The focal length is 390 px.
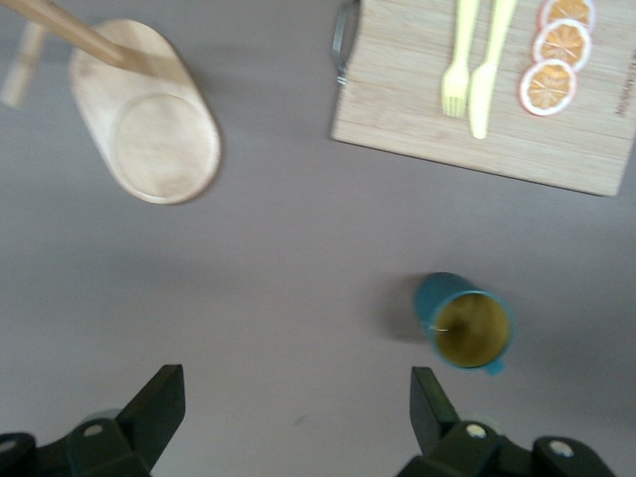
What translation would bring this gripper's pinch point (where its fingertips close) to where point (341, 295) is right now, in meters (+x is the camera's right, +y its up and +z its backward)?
(0.035, -0.003, -0.314)

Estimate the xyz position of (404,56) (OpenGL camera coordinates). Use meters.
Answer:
(0.092, 0.206, -0.423)

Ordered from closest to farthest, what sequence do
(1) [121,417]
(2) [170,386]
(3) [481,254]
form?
1. (1) [121,417]
2. (2) [170,386]
3. (3) [481,254]

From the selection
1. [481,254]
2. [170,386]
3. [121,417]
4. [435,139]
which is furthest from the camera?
[481,254]

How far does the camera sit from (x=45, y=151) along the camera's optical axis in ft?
1.542

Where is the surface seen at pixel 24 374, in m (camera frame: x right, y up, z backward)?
(-0.397, -0.176, -0.511)

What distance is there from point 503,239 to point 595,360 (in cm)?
19.4

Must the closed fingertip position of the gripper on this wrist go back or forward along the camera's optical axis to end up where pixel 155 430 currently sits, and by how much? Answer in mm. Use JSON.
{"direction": "back", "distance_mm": 39}

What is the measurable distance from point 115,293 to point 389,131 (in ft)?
1.291

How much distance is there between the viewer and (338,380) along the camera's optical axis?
49.3 cm

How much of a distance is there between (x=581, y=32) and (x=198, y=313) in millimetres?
541

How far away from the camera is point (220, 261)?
1.572ft

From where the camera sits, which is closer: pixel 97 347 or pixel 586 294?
pixel 586 294

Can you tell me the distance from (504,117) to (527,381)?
0.324 m

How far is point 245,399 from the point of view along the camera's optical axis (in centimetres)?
50.2

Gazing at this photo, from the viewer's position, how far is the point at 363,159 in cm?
45.5

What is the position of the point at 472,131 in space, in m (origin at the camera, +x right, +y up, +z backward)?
(0.170, 0.125, -0.430)

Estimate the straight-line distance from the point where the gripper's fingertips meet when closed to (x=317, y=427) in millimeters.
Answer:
383

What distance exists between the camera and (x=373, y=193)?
46.0cm

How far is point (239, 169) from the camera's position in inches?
18.23

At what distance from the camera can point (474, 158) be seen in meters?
0.435

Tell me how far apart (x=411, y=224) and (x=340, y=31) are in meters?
0.236

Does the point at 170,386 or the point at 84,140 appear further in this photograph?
the point at 84,140

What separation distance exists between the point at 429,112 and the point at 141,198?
1.157 feet

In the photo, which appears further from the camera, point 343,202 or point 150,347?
point 150,347

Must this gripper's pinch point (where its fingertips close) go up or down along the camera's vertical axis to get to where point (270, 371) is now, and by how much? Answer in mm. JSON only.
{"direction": "down", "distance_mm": 103}

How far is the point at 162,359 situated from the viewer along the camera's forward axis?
1.639ft
